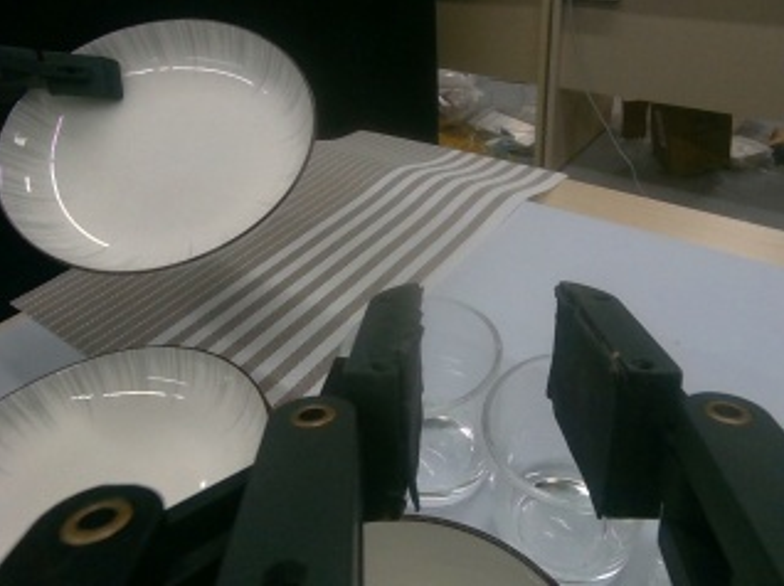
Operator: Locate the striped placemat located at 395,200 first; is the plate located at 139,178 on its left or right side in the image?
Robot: left
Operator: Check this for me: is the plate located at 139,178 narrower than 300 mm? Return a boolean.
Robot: true
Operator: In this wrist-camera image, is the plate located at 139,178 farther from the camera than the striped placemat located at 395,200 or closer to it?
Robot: closer
